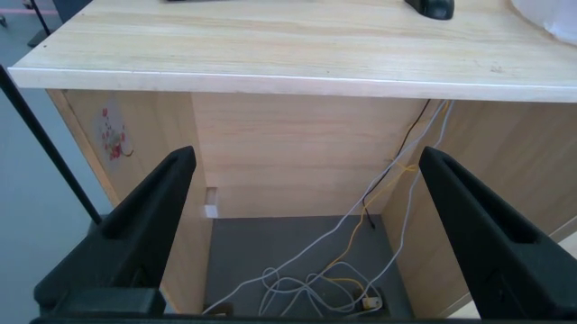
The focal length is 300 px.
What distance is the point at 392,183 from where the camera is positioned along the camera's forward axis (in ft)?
3.750

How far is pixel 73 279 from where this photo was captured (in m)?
0.069

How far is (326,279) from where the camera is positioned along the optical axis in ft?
3.598

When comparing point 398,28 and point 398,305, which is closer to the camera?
point 398,28

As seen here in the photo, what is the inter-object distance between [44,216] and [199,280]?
0.844m

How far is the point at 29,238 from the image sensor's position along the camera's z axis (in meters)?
1.217

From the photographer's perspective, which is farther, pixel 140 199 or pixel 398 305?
pixel 398 305

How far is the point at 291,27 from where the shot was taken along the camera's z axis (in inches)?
14.12

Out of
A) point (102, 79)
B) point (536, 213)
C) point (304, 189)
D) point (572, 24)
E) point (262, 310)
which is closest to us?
point (102, 79)

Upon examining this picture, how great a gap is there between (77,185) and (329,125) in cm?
87.9

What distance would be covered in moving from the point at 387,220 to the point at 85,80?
3.851 feet

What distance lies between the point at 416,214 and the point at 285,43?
0.887 meters

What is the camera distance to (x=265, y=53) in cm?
31.2

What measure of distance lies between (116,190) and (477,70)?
492mm

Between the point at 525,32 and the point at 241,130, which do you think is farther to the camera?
the point at 241,130

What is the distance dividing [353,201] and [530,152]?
670 millimetres

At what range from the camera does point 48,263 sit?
1159mm

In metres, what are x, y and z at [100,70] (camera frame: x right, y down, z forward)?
(-0.171, -0.091, 0.275)

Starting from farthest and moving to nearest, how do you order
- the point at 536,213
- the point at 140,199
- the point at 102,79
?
the point at 536,213 > the point at 102,79 > the point at 140,199

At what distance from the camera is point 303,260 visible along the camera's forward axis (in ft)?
3.711

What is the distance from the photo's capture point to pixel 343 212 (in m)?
1.277

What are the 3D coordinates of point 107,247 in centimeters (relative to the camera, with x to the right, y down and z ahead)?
(-4.7, 2.1, 7.8)

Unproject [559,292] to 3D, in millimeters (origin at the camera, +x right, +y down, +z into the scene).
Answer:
(64, 29, 68)
